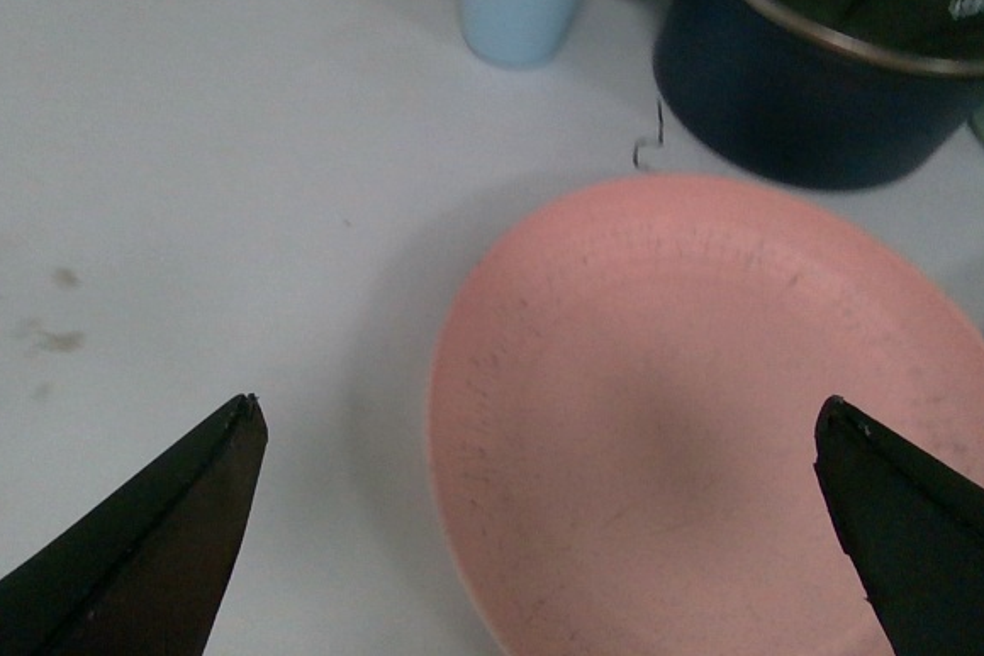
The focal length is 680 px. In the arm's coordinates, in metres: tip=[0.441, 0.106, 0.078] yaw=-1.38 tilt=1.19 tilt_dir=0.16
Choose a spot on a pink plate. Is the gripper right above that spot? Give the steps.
Pink plate: pixel (647, 346)
Where the gripper would land: (445, 616)
Offset right in the image ~ 0.082 m
Offset up in the image ~ 0.103 m
Image right, in the arm's axes = (cos(yaw), sin(yaw)) = (cos(-1.38), sin(-1.38)) = (0.190, -0.982)
Image up, in the arm's axes = (-sin(yaw), cos(yaw)) = (0.982, 0.190)
Move = offset right * image right + offset up * image up = 0.082 * (0.190, -0.982) + 0.103 * (0.982, 0.190) = (0.117, -0.061) m
Goal = tip + move = (0.441, 0.106) + (0.117, -0.061) = (0.558, 0.045) m
Length of the move = sqrt(0.117**2 + (-0.061)**2) = 0.132 m
Lined up (within 0.02 m)? 0.132 >= 0.02, so no
